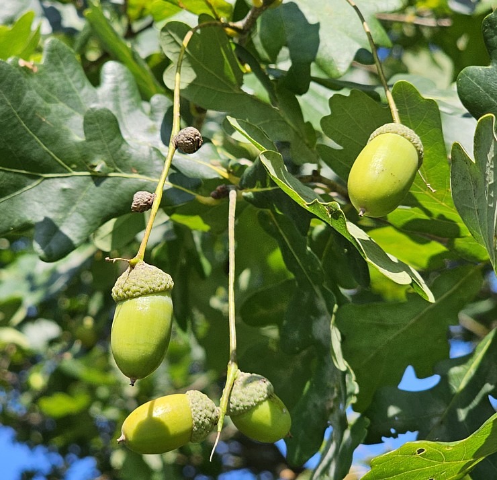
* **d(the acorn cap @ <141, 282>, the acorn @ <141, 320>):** 11 millimetres
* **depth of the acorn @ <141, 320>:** 290 millimetres
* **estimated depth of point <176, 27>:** 379 millimetres
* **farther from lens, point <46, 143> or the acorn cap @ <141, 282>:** Point <46, 143>
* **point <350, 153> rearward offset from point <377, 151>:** 61 millimetres
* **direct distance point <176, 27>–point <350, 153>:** 74 millimetres
